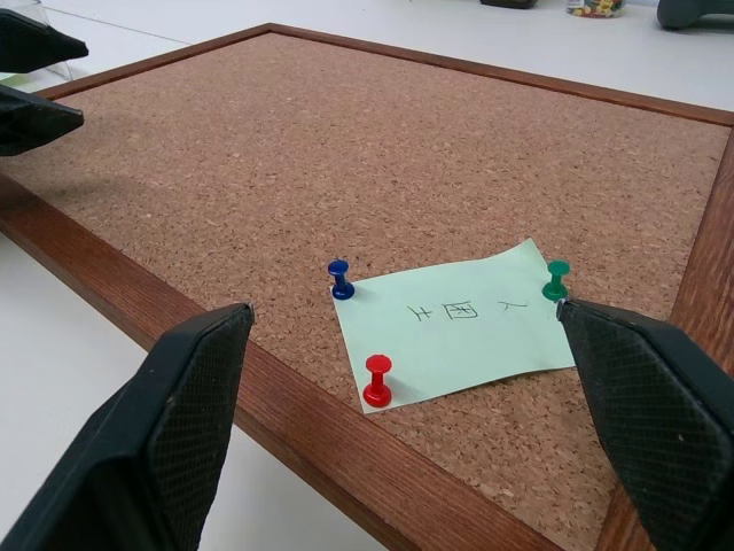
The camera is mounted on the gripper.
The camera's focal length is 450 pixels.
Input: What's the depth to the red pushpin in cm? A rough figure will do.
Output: About 12cm from the camera.
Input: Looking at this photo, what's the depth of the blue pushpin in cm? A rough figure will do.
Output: About 15cm.
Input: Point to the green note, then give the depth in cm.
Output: (458, 320), 14cm
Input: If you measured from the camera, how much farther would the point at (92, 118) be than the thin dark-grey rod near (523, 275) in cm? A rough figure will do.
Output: I can't spot any thin dark-grey rod.
